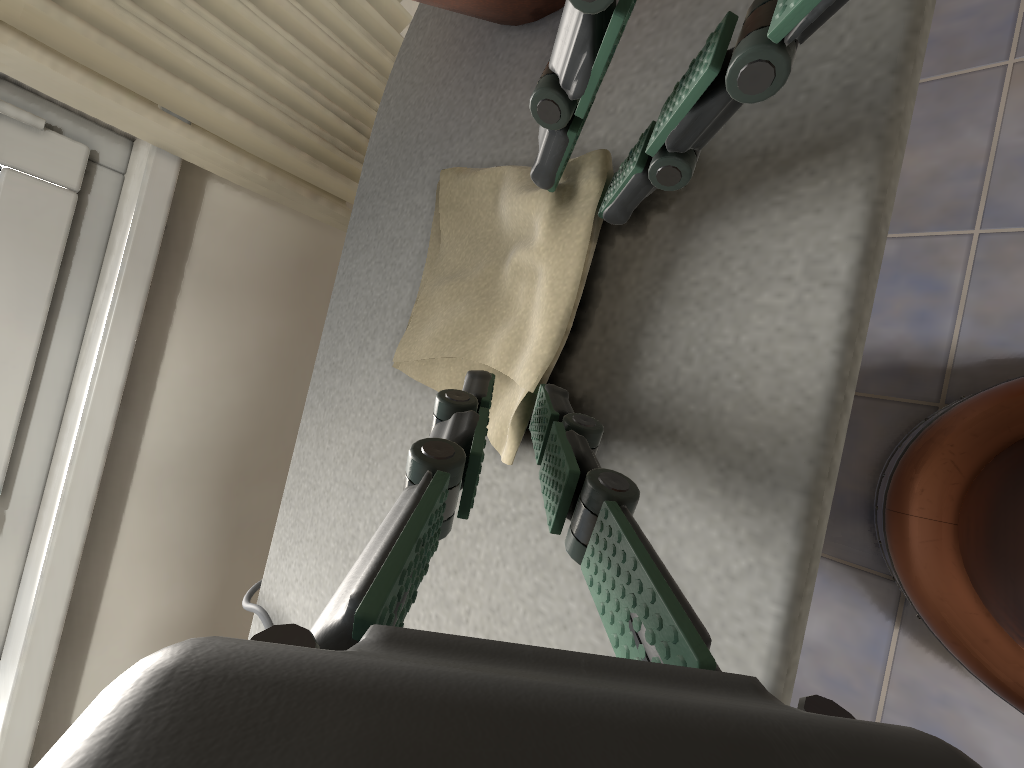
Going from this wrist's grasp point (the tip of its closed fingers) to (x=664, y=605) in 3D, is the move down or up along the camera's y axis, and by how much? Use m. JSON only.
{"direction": "down", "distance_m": 0.028}

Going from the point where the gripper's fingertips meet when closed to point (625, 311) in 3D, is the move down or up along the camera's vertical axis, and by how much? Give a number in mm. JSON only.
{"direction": "up", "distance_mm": 50}

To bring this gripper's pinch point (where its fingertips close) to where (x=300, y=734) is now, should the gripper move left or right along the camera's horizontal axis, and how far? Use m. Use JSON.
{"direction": "left", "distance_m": 0.018}

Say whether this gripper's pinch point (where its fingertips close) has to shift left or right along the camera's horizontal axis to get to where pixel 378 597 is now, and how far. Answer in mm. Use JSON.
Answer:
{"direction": "left", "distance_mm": 23}

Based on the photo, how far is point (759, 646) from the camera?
0.14 meters

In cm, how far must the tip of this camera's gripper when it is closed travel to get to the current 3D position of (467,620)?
12.6

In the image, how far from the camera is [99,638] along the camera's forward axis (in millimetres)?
558

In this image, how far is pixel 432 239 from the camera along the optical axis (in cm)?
28.2

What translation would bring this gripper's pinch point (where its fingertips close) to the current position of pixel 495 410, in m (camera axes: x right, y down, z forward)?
(-0.010, -0.001, 0.053)

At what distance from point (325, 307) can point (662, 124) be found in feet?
2.34

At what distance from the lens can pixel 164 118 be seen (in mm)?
446

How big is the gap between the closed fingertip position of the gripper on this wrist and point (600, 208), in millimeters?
103

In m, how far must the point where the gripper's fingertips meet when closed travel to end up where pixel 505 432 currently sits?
0.04

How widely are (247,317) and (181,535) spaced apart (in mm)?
351

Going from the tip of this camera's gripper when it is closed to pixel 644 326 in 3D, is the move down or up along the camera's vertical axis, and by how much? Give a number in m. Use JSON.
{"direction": "up", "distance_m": 0.042}

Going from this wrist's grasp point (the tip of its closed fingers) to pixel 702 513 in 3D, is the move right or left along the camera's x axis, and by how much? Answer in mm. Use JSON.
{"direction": "right", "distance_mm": 75}

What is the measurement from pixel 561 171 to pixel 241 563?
0.82 metres

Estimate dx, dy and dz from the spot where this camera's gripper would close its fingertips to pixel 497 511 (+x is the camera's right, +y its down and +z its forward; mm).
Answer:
(-9, 54, 47)

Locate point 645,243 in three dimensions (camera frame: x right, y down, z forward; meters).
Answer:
(0.064, -0.067, 0.190)

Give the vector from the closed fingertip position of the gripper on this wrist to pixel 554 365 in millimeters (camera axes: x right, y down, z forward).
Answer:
(20, -25, 23)
